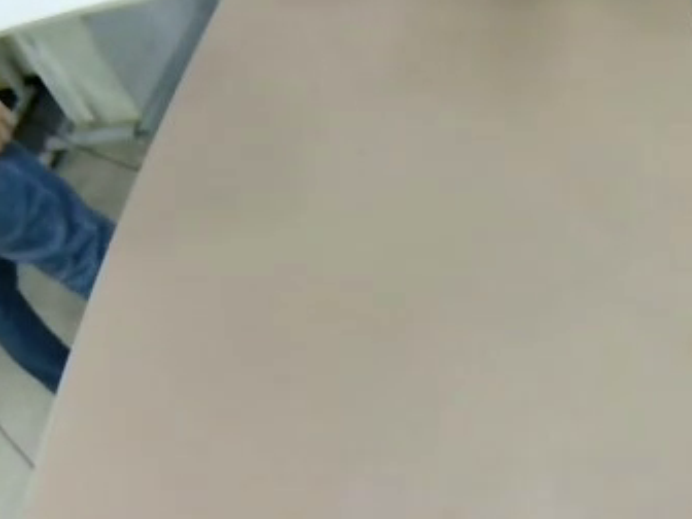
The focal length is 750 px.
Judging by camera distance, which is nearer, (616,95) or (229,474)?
(229,474)

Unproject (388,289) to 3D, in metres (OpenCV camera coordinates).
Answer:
(0.036, 0.025, 0.638)

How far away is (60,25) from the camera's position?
2002 mm

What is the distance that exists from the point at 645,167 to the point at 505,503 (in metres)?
0.34

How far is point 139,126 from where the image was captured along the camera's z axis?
91.16 inches

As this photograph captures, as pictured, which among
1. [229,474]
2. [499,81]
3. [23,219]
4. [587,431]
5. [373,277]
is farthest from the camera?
[23,219]

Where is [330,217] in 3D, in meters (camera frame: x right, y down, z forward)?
(-0.015, -0.040, 0.703)

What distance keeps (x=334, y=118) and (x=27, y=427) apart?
55.84 inches

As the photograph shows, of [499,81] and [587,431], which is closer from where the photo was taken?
[587,431]

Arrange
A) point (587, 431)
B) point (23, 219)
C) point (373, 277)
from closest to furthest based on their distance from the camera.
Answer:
point (587, 431)
point (373, 277)
point (23, 219)

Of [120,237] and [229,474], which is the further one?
[120,237]

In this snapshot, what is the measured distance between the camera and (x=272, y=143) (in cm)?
78.4

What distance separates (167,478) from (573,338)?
0.35m

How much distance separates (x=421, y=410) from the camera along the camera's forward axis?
1.848ft

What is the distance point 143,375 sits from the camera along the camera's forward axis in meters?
0.66

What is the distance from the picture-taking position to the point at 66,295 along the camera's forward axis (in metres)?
2.02

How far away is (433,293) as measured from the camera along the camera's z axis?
623 mm

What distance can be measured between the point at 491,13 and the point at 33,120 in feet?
7.10

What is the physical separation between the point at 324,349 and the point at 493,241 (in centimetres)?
17.2

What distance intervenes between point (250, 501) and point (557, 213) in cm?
35.6

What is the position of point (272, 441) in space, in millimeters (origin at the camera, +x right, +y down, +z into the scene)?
(-60, 143, 582)

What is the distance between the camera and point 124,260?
74.7 centimetres

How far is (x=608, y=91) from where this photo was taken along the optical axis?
2.333 ft
